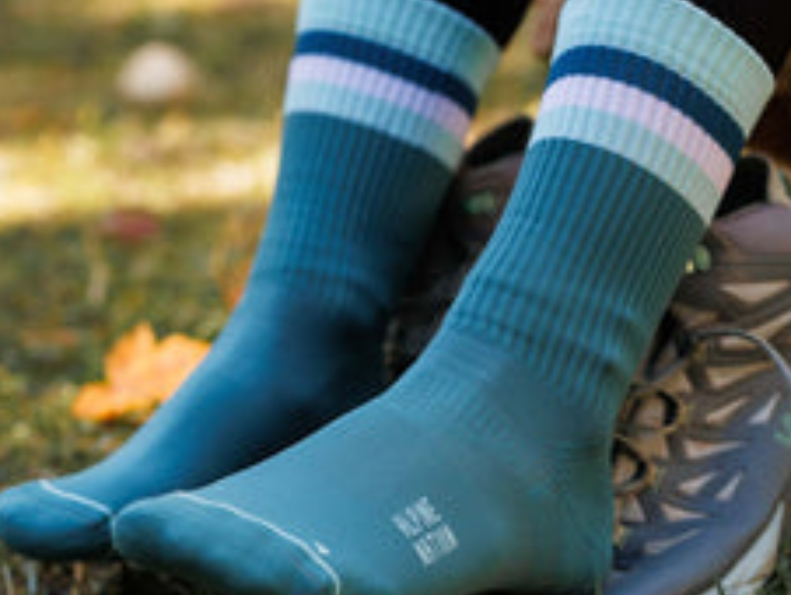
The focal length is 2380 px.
Of the orange autumn leaf seen at 138,376 and the teal crew sock seen at 502,355, the one nearer the lens is the teal crew sock.
In this image, the depth of the point at 729,565 is roughly 96.9 cm.
By my estimate, the point at 708,89 is 92.2 cm from the camera.
The range from the camera to the point at 582,236 is 92.0 cm.
As the crow flies, the teal crew sock seen at 502,355 to the orange autumn leaf seen at 138,376 is 34.3 cm.
